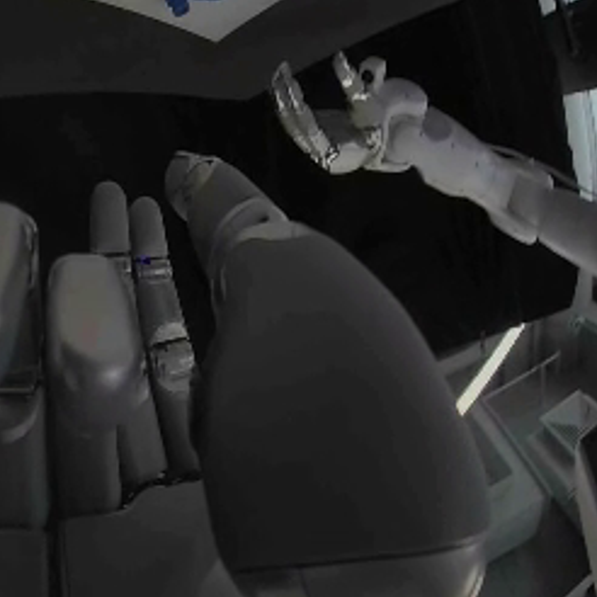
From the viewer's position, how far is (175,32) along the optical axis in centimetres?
29.9

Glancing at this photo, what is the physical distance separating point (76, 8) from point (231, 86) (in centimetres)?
43.5

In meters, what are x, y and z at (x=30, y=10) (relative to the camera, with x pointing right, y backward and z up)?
(-0.181, -0.142, 0.169)

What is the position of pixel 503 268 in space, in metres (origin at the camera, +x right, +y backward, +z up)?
(0.924, -1.340, 0.100)

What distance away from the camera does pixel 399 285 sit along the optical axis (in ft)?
4.37

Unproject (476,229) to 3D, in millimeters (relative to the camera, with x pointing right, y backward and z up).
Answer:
(768, -1302, 225)

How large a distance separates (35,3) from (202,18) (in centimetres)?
19.6

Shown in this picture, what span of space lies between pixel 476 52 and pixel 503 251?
65.9cm

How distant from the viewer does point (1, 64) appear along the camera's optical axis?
164 millimetres

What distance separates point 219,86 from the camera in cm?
54.7

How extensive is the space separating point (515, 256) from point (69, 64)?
5.279 ft

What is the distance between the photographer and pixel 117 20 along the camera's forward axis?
22.1 centimetres

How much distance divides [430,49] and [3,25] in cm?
136.5

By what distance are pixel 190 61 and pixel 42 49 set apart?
23.5 centimetres

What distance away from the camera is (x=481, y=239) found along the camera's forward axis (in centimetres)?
131.7

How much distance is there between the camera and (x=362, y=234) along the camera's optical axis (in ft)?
3.85

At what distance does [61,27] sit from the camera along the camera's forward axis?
182 millimetres

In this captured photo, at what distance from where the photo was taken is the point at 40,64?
0.20 metres
